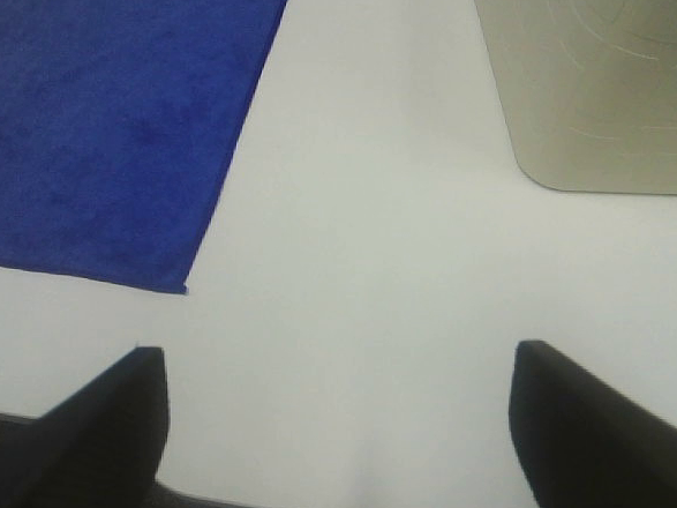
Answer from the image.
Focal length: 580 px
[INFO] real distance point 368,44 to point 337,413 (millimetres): 304
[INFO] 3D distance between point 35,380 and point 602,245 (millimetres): 357
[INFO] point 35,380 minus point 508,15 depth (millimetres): -70
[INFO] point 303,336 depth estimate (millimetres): 349
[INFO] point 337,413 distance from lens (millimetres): 328
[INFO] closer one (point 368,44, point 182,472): point 182,472
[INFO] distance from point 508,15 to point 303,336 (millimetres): 258
